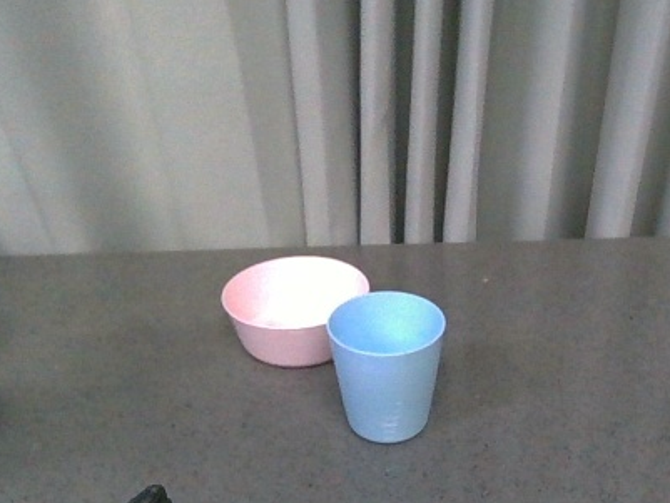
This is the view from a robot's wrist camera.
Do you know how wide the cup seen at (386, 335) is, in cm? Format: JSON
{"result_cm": 6.4}

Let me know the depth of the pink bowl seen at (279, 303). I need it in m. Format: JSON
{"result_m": 0.582}

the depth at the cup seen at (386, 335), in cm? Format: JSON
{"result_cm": 46.8}

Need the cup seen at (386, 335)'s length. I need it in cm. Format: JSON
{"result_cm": 10.2}

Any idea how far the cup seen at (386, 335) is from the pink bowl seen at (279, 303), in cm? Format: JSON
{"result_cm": 15.1}

